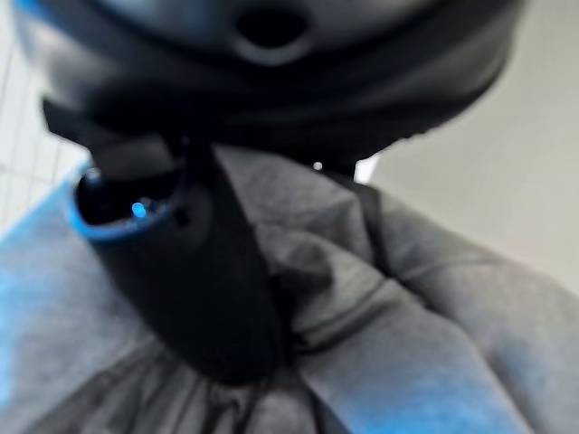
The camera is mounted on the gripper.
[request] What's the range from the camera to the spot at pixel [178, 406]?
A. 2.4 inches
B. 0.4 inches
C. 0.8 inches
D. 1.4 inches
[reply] A.
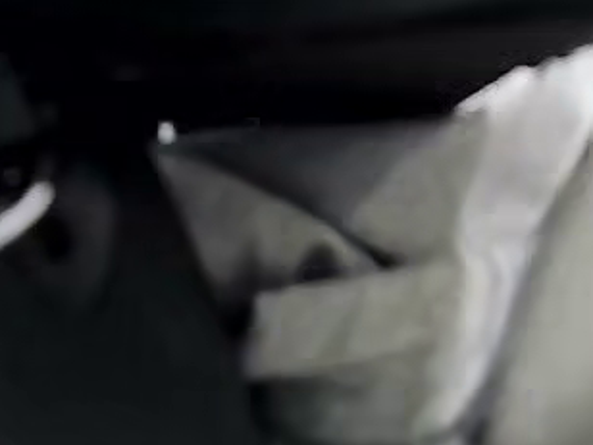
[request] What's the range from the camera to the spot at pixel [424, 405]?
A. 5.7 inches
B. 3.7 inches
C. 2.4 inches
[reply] B.
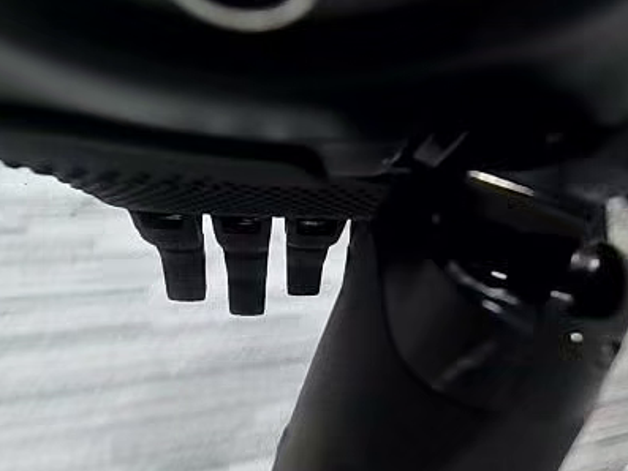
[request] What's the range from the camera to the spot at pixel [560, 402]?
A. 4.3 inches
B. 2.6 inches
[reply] B.
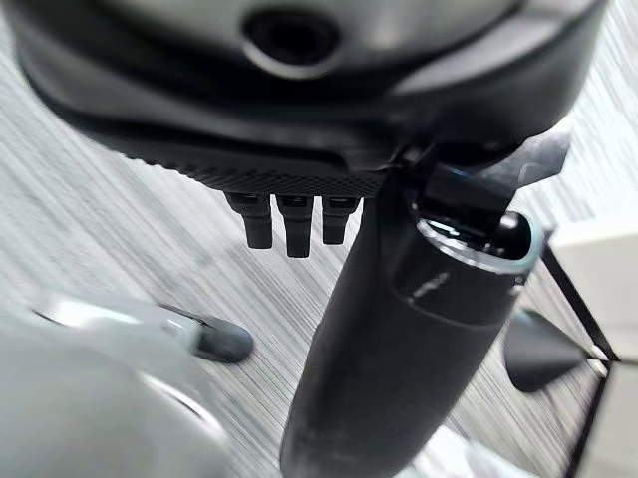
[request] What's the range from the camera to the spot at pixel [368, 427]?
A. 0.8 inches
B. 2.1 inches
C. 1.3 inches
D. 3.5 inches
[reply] D.
